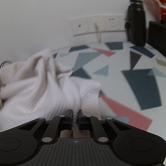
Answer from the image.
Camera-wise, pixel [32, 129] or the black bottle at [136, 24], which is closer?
pixel [32, 129]
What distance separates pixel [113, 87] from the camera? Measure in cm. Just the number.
22.4
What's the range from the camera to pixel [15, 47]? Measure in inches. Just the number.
18.8
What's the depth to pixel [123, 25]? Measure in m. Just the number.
0.416
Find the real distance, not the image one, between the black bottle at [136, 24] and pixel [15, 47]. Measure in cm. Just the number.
71.0
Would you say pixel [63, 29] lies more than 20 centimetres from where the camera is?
yep
